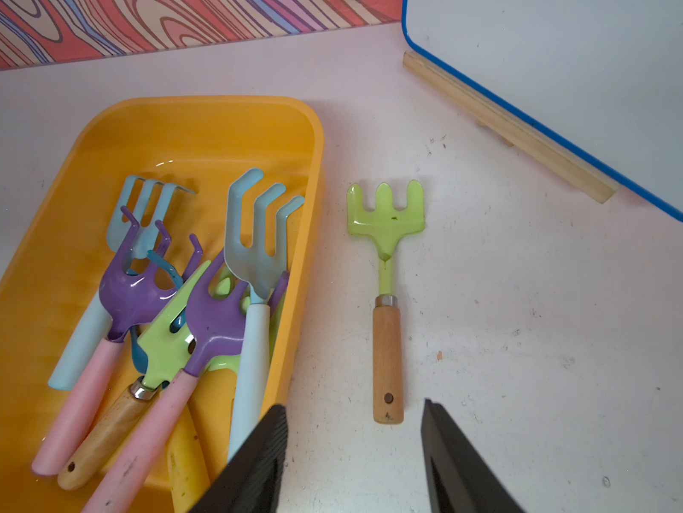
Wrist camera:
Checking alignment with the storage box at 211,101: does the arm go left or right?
Left
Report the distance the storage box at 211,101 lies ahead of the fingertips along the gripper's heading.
About 238 millimetres
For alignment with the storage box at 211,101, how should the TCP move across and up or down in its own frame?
141 millimetres left, 89 millimetres up
